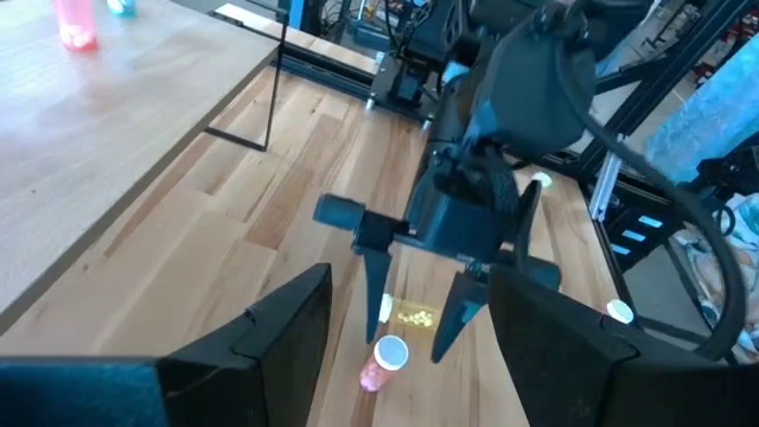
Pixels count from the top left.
**Question:** 10 millimetres of clearance, enough for the pink bottle at (388,359)? (yes/no)
**Answer:** no

**Question:** How much distance separates the camera from the pink bottle at (388,359)?
**Answer:** 296 millimetres

